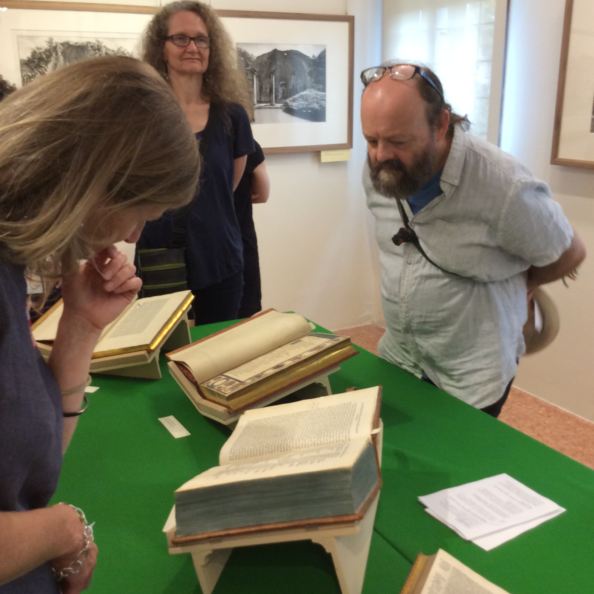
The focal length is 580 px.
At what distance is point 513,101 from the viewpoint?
286 centimetres

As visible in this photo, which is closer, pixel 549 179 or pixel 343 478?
pixel 343 478

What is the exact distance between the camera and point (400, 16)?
11.6 ft

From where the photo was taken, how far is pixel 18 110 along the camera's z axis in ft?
2.16

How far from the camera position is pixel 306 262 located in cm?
386

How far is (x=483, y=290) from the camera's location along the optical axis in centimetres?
155

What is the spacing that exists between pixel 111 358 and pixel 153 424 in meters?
0.28

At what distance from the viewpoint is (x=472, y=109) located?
306 cm

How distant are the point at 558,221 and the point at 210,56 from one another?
57.4 inches

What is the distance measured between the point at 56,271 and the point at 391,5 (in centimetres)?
346

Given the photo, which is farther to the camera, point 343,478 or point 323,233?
point 323,233

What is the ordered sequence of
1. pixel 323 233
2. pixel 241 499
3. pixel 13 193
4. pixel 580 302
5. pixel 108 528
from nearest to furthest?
pixel 13 193 → pixel 241 499 → pixel 108 528 → pixel 580 302 → pixel 323 233

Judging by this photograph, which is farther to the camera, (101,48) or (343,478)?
(101,48)

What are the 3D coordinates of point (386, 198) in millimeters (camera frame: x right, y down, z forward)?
(263, -291, 1712)

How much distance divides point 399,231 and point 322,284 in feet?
7.76

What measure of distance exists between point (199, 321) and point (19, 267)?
164cm

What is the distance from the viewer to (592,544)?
2.76ft

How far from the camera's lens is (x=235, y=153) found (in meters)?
2.26

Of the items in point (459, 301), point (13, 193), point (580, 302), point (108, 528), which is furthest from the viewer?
point (580, 302)

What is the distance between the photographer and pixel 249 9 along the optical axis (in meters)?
3.32

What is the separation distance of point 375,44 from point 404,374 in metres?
2.94

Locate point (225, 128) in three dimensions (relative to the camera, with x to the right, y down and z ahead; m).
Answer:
(-0.27, -0.64, 2.19)

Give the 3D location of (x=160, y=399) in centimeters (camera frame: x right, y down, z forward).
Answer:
(-33, 24, 138)
